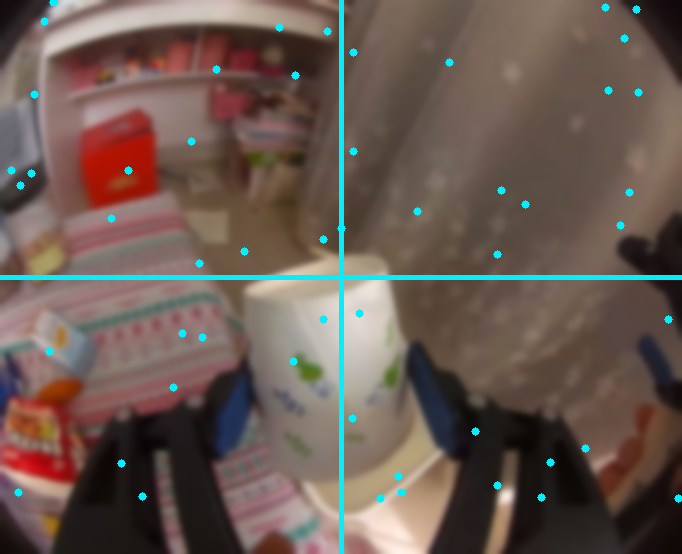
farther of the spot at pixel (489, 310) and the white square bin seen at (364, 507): the spot at pixel (489, 310)
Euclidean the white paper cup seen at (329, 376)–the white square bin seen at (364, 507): 25.5 centimeters
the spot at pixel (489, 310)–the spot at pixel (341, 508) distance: 36.0 centimeters
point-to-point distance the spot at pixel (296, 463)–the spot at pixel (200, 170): 120.0 centimeters
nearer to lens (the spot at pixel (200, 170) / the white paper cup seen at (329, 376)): the white paper cup seen at (329, 376)
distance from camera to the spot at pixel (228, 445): 6.4 centimeters
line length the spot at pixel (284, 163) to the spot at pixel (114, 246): 64.1 centimeters
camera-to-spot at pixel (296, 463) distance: 9.0 centimeters
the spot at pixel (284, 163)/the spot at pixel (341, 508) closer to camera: the spot at pixel (341, 508)
